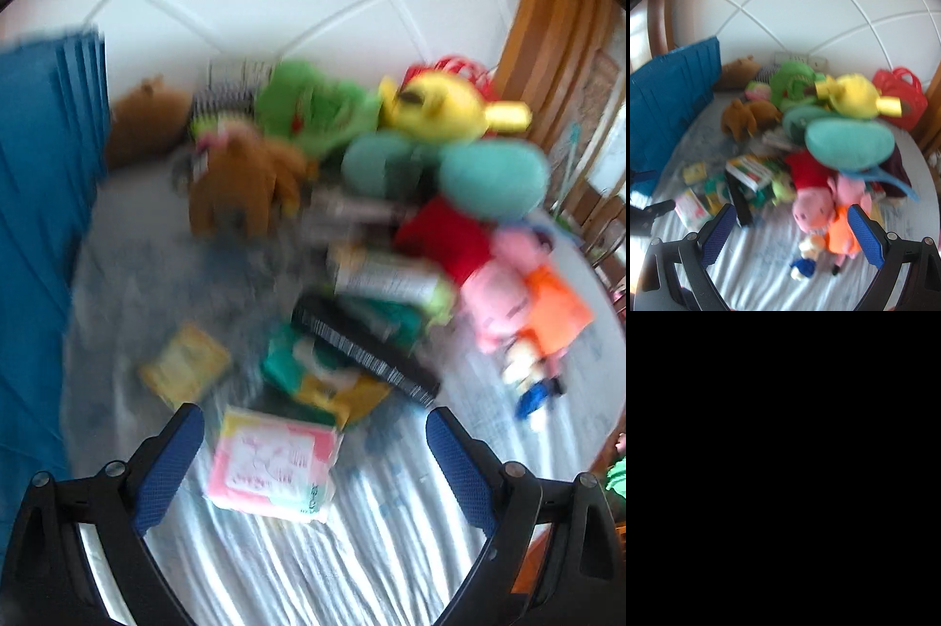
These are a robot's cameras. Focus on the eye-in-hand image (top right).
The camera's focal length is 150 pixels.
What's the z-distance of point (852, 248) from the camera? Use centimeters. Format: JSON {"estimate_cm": 20.4}
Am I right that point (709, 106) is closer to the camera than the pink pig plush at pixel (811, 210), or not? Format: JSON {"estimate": false}
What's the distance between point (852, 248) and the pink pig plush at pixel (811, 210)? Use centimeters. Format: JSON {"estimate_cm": 10.7}
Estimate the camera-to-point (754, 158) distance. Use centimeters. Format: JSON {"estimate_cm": 36.0}
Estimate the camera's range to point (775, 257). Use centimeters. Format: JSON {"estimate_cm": 26.8}
